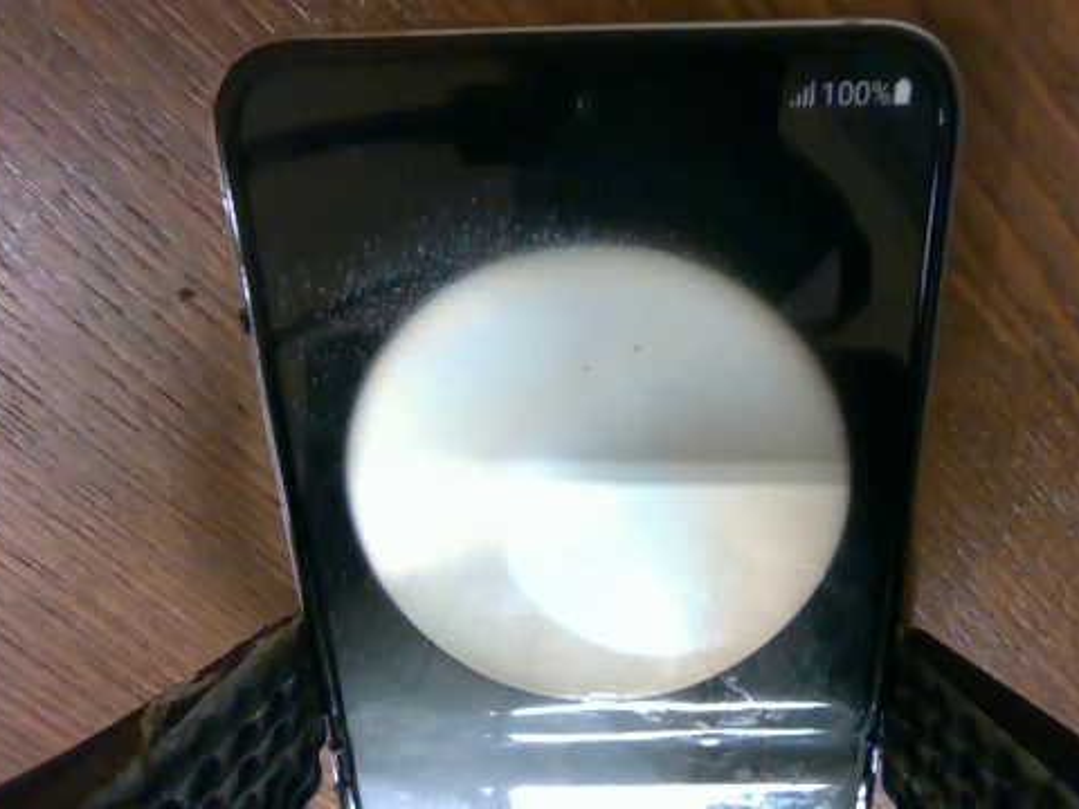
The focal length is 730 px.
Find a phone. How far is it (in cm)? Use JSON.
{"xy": [497, 165], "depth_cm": 7.1}
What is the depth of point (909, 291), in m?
0.076
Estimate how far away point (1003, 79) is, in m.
0.077
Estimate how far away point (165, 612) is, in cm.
9.8
